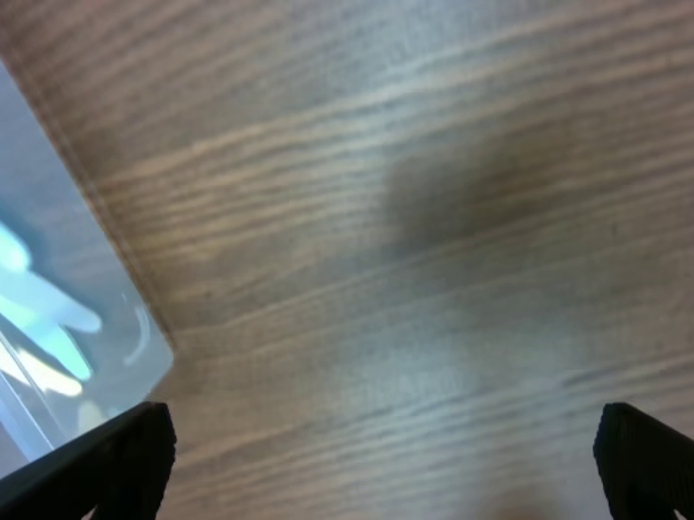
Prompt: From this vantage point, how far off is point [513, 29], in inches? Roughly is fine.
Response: 7 in from the camera.

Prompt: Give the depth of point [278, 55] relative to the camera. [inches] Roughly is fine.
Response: The camera is 8 in from point [278, 55].

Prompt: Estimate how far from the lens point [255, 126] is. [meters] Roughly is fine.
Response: Looks like 0.22 m.

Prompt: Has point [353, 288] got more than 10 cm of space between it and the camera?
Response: yes

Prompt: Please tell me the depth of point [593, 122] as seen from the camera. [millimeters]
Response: 188 mm or so.

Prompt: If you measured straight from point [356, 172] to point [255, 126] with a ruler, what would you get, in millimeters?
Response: Close to 52 mm.

